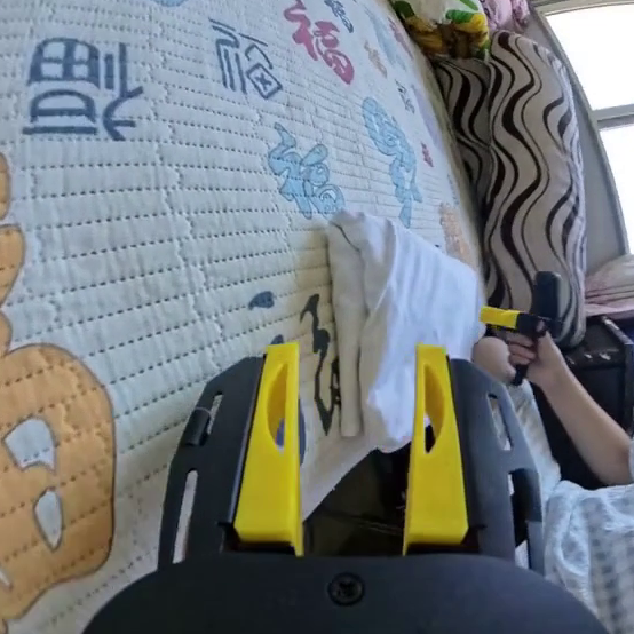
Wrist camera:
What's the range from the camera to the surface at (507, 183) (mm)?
698 millimeters
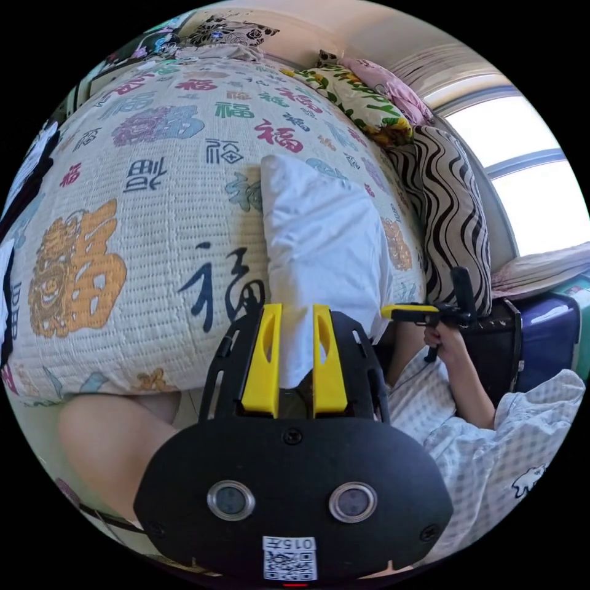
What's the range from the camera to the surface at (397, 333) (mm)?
459 millimeters
